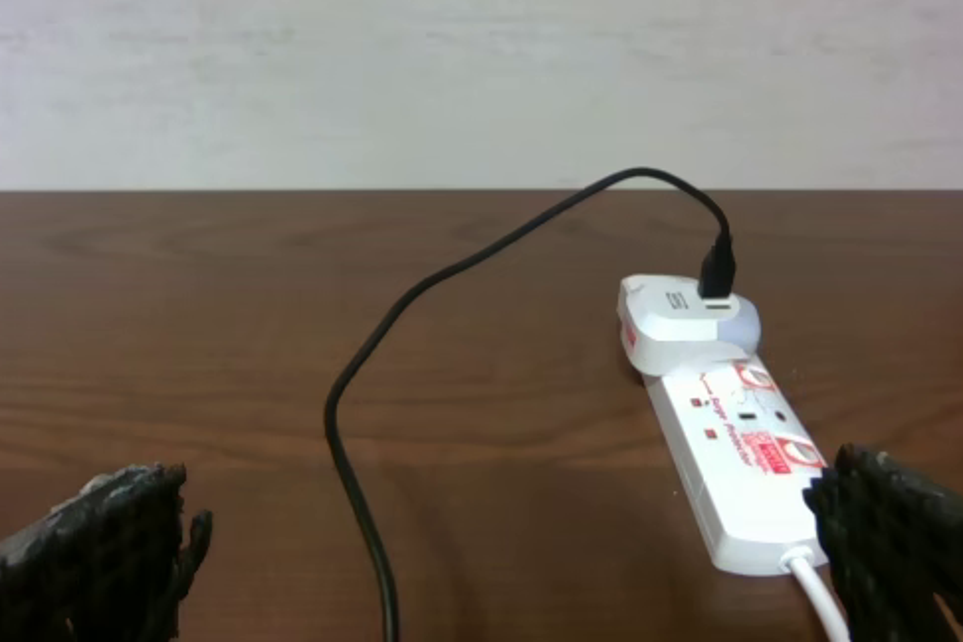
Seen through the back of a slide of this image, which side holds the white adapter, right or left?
left
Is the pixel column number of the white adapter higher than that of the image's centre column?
yes
